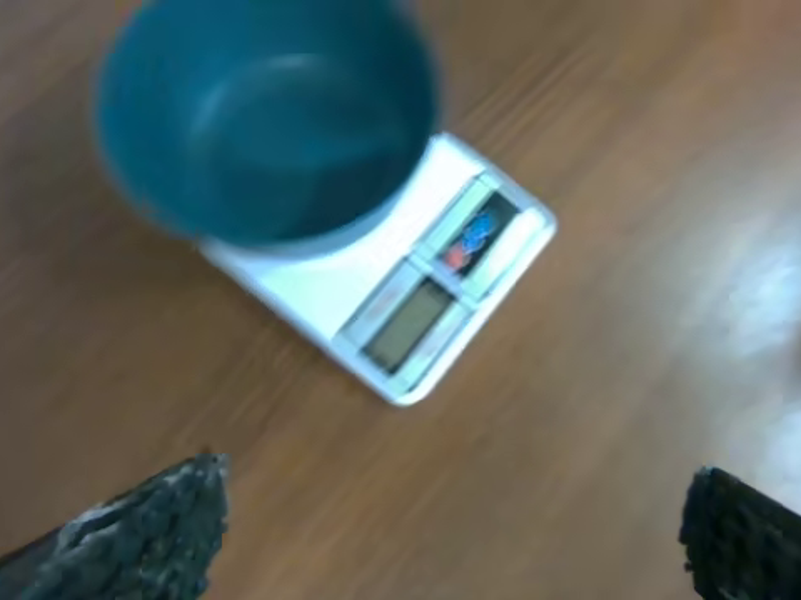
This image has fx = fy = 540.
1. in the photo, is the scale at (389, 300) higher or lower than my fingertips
Higher.
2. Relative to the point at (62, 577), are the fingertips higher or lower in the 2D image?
Higher.
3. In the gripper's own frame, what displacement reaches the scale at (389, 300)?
0.044 metres left, 0.072 metres down, 0.222 metres forward.
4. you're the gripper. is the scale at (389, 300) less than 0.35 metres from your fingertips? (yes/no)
Yes.
